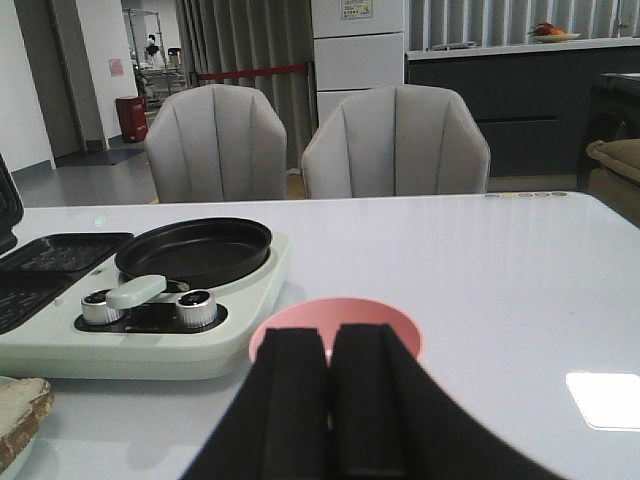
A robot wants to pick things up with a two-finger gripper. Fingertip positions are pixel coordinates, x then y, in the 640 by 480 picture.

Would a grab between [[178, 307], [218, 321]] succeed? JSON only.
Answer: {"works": true}

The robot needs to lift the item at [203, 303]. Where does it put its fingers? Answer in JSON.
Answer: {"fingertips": [[164, 321], [229, 307]]}

